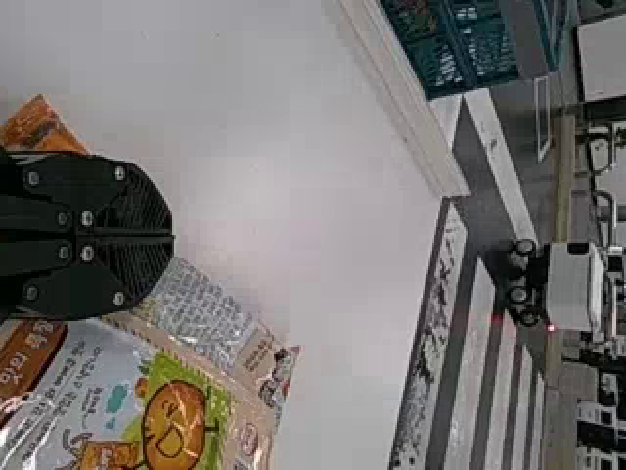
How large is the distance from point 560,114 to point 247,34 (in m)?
8.28

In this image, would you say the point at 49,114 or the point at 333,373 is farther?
the point at 333,373

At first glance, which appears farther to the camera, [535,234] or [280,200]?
[535,234]

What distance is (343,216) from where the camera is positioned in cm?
42.4

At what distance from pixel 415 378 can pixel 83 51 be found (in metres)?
2.42

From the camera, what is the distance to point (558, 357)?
18.873 ft

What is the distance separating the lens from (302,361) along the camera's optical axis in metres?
0.37

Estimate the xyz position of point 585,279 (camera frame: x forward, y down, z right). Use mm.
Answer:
(3752, 386, 2391)

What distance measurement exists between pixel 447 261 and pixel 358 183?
2474 mm

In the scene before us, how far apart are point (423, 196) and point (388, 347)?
0.21 meters

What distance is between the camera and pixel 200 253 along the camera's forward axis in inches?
11.31

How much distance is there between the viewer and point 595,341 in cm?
663.7

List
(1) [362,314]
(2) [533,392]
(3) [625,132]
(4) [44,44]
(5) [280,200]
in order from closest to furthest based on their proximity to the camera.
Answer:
1. (4) [44,44]
2. (5) [280,200]
3. (1) [362,314]
4. (2) [533,392]
5. (3) [625,132]

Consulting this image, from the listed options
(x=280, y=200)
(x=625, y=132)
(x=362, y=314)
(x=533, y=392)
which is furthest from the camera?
(x=625, y=132)

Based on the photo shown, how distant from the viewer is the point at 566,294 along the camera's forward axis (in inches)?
148.59

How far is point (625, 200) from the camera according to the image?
35.271ft

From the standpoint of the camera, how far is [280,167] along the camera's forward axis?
1.158 ft

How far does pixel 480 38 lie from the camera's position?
0.48m

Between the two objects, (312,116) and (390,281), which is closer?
(312,116)

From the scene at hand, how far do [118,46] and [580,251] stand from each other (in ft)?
14.70

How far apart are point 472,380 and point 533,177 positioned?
306.4cm

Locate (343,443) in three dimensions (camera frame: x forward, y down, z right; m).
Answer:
(0.413, 0.203, 0.029)

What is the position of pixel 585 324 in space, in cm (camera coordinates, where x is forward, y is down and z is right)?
(380.0, 79.1, 242.2)
